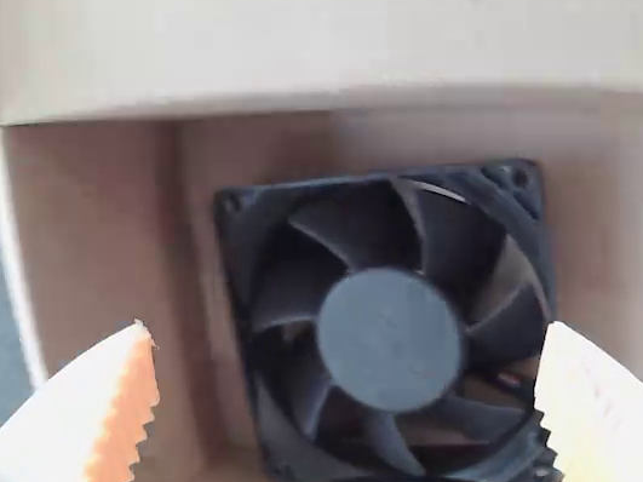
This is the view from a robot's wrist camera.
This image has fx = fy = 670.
Of the two, the point at [216, 413] and the point at [436, 317], which one is farther back? Answer in a sentence. Answer: I think the point at [216, 413].
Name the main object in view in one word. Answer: Fan
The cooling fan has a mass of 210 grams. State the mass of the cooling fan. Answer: The cooling fan has a mass of 210 grams.
what is distance of the point at [166, 51] to the camera
Tell me briefly. Answer: Looks like 0.119 metres.
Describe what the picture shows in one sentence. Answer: A black square cooling fan with a round grey hub sits inside an open brown cardboard box, with pale gripper fingers at the lower left and right edges.
